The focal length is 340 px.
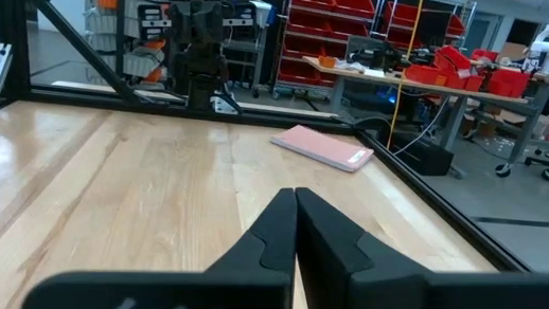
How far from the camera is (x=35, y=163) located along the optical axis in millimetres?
441

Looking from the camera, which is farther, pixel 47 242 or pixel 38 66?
pixel 38 66

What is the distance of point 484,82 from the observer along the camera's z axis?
277.5 centimetres

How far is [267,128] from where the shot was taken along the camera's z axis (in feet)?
2.41

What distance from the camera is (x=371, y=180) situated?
0.58m

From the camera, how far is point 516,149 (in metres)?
3.24

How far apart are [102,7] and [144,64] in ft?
1.73

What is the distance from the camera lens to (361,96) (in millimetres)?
3307

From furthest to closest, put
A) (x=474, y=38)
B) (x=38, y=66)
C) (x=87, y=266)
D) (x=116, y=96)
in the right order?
1. (x=474, y=38)
2. (x=38, y=66)
3. (x=116, y=96)
4. (x=87, y=266)

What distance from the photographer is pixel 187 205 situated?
0.41 metres

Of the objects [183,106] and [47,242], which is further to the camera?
[183,106]

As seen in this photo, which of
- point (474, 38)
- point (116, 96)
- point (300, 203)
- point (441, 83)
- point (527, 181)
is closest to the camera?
point (300, 203)

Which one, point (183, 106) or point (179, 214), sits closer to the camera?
point (179, 214)

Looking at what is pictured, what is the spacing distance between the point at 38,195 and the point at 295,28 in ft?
13.96

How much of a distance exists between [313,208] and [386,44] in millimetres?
2993

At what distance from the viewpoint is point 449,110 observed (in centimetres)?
366.4

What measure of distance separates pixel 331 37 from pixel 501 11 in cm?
267.1

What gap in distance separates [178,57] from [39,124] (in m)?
0.28

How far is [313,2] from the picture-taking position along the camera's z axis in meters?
4.14

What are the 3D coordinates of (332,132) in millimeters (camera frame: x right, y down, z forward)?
(129, -50, 782)

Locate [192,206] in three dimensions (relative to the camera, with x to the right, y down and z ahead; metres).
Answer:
(-0.100, 0.063, 0.414)

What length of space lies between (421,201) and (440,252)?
0.430ft

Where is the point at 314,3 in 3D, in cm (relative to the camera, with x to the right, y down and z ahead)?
(48.2, -185.0, 415.1)
